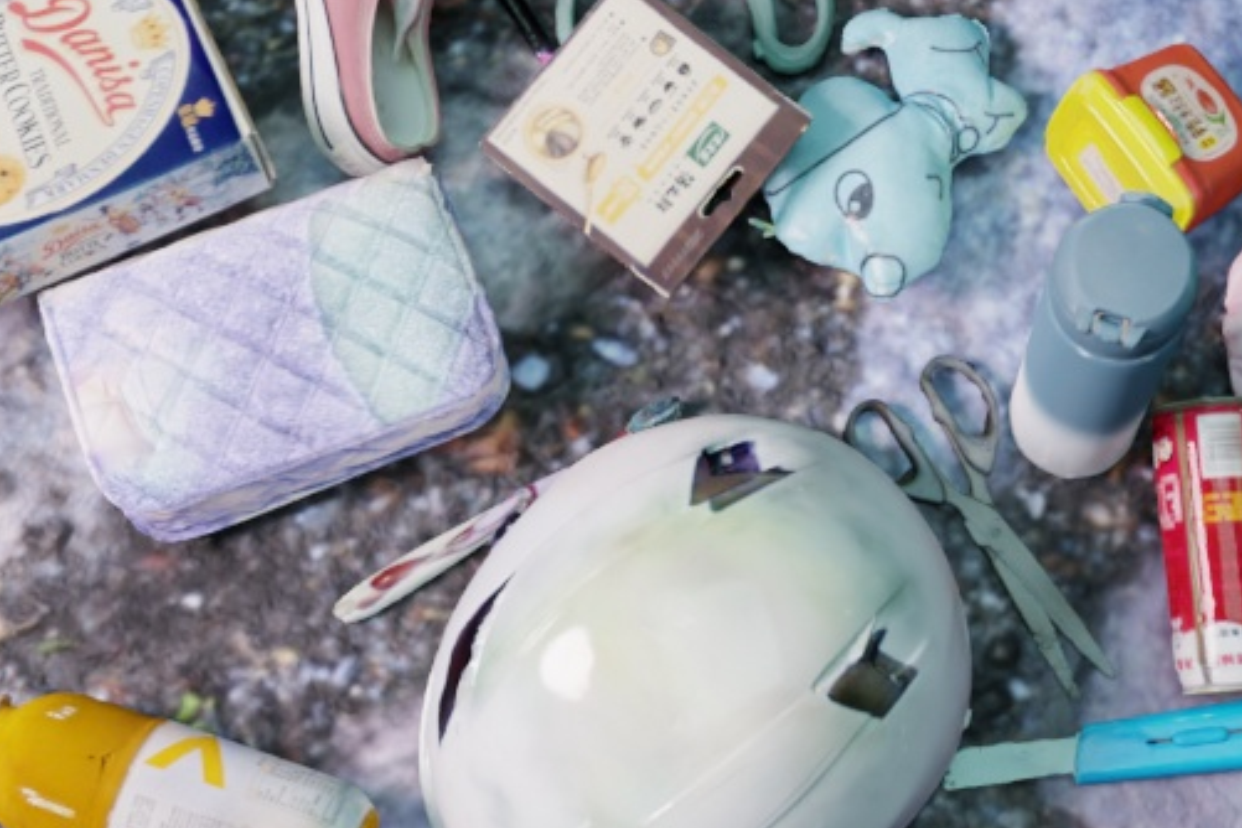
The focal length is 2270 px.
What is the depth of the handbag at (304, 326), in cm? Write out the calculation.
Edges: (75, 433), (480, 281)
Real span parallel to the image plane ≈ 20.2 cm
Apparent span = √((480 − 75)² + (433 − 281)²) = 433 px
Depth = focal length × real span / apparent span = 2270 × 20.2 / 433 = 105.9 cm
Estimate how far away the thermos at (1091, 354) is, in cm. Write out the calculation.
Edges: (1154, 200), (1049, 474)
Real span parallel to the image plane ≈ 13.1 cm
Apparent span = √((1154 − 1049)² + (474 − 200)²) = 293 px
Depth = focal length × real span / apparent span = 2270 × 13.1 / 293 = 101.5 cm
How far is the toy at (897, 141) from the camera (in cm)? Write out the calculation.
Edges: (967, 16), (814, 264)
Real span parallel to the image plane ≈ 14.6 cm
Apparent span = √((967 − 814)² + (264 − 16)²) = 291 px
Depth = focal length × real span / apparent span = 2270 × 14.6 / 291 = 113.9 cm
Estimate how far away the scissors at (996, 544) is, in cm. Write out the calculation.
Edges: (870, 399), (1108, 670)
Real span parallel to the image plane ≈ 17.2 cm
Apparent span = √((1108 − 870)² + (670 − 399)²) = 361 px
Depth = focal length × real span / apparent span = 2270 × 17.2 / 361 = 108.2 cm
